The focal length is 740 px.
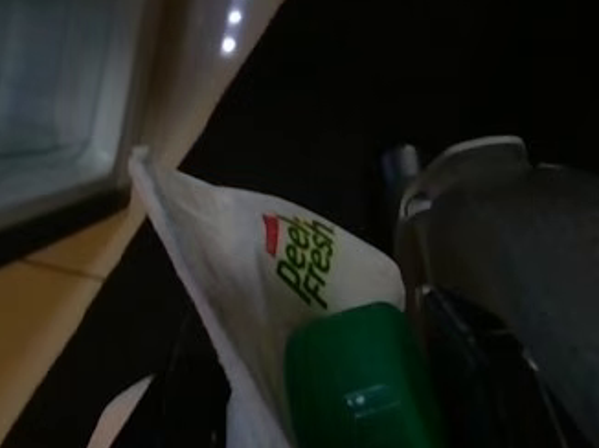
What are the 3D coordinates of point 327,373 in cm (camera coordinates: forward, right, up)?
(8.5, 0.3, -1.7)

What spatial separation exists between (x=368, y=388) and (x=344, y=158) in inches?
21.79

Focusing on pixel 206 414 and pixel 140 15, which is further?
pixel 140 15

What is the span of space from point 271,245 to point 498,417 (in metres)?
0.044

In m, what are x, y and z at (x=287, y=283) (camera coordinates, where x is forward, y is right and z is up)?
(0.106, -0.002, -0.009)

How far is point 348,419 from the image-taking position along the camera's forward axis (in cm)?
8.1

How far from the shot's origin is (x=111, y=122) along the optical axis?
627mm

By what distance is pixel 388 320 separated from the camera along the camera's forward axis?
0.089m

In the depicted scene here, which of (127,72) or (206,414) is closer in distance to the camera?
(206,414)

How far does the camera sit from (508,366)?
81 mm

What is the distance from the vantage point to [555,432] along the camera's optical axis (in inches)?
2.96

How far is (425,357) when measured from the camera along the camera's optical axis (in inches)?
3.59

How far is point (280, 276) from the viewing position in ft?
0.348

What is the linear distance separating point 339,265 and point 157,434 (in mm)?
47

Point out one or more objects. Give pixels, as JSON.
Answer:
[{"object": "bag", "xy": [247, 280]}]

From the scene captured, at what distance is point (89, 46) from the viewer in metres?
0.595

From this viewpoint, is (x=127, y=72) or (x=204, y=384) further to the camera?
(x=127, y=72)
